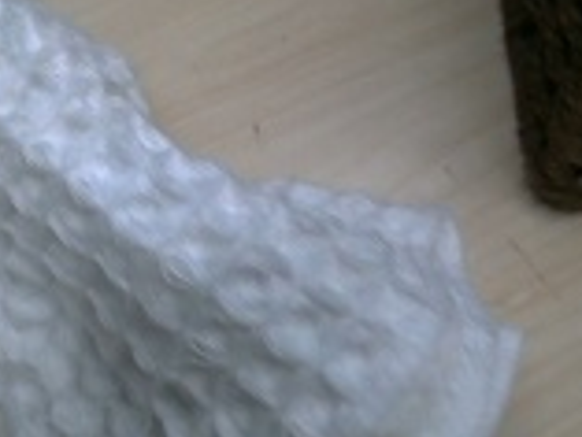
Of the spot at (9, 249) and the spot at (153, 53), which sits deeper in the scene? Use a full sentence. In this photo, of the spot at (9, 249) and the spot at (153, 53), the more distant one is the spot at (153, 53).
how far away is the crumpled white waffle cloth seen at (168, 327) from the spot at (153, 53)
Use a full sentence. The segment joining the spot at (153, 53) and the crumpled white waffle cloth seen at (168, 327) has a length of 0.111 m.
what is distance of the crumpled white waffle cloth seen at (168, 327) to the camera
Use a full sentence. The estimated depth of the crumpled white waffle cloth seen at (168, 327) from the camera is 0.142 m.
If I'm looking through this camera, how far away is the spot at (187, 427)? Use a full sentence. By my estimate, the spot at (187, 427) is 0.144 m from the camera.
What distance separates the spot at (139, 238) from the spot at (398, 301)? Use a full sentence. The actual distance between the spot at (139, 238) and the spot at (398, 301) is close to 0.047 m.
